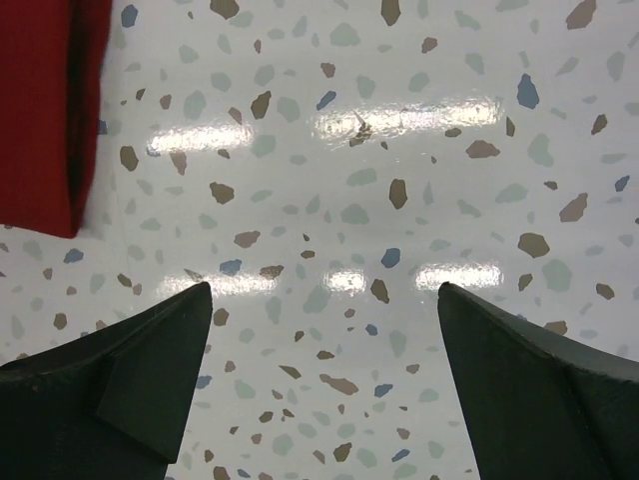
is pixel (565, 216) behind pixel (187, 314) depth-wise
Answer yes or no.
Yes.

Distance from pixel (228, 63) to pixel (177, 296), in inches?
8.0 inches.

So how far away from us is pixel (549, 251) in this picture, in inches?
10.4 inches.

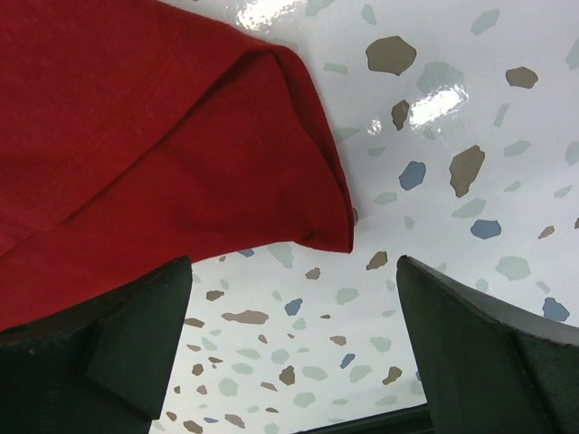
is pixel (403, 379) behind pixel (179, 177) depth-wise
Answer yes or no.
Yes.

Distance from pixel (4, 311) to pixel (394, 77), in inches?
11.8 inches.

So how far away from us is pixel (418, 162) in this picture, in inches?
6.9 inches.

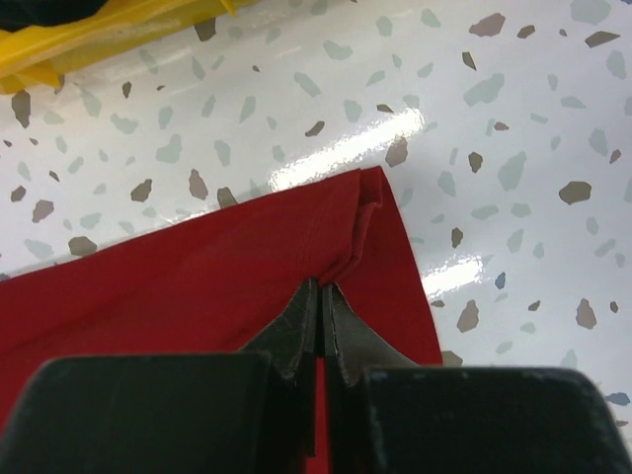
is pixel (72, 350) behind pixel (567, 19) depth-wise
Answer yes or no.
Yes.

Distance from pixel (468, 297) to pixel (72, 350), in inches?
10.7 inches.

So how far away from us is pixel (468, 297) in this picture, in inches?
10.0 inches.

